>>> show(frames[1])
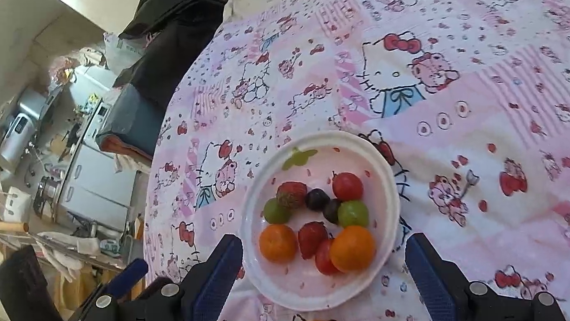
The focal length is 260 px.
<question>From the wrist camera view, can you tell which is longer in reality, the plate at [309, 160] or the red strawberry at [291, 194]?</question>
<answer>the plate</answer>
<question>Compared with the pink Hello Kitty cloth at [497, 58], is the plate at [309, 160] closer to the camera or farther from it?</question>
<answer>farther</answer>
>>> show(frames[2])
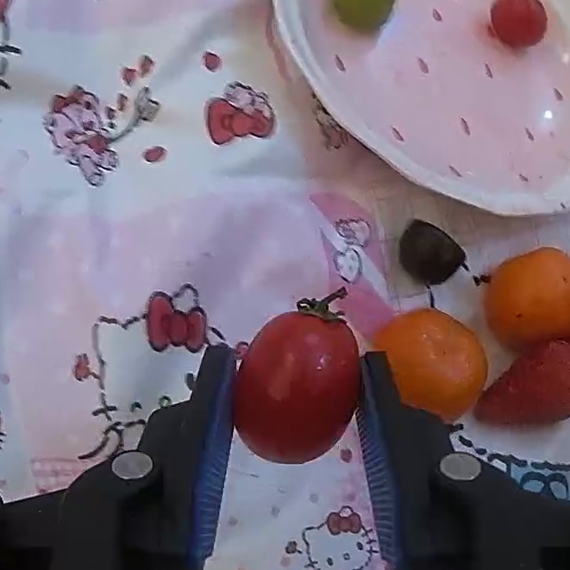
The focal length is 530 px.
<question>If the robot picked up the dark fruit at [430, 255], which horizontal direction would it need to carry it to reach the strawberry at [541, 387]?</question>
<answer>right</answer>
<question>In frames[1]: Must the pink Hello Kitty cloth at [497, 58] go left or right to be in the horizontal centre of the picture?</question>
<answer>left</answer>
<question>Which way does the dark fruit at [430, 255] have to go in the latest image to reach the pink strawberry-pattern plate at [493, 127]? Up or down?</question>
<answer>up</answer>
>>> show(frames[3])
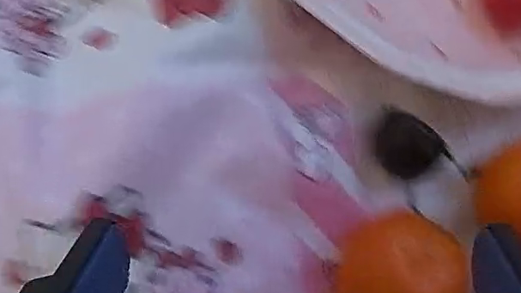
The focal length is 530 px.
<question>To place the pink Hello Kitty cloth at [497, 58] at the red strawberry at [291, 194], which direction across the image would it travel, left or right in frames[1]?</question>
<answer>left</answer>
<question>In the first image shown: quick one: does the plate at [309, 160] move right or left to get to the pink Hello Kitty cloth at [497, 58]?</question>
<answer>right</answer>
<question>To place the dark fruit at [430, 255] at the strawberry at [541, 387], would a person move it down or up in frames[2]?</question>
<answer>down</answer>
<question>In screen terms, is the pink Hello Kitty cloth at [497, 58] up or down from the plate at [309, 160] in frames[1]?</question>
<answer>up</answer>
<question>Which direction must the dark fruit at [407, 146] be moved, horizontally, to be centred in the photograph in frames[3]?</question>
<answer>left</answer>
